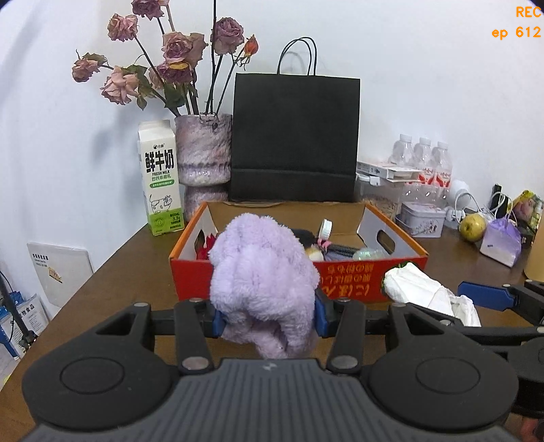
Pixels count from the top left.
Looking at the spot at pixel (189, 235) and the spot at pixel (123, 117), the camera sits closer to the spot at pixel (189, 235).
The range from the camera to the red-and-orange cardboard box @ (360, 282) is 292mm.
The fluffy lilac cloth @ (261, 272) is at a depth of 107mm.
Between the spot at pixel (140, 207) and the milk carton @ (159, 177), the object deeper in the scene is the spot at pixel (140, 207).
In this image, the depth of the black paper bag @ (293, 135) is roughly 474mm.
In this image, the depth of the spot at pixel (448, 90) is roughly 495mm.
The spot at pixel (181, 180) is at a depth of 496mm.
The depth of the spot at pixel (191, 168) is 484mm.
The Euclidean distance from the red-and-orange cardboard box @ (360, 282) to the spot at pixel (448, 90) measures 618mm.
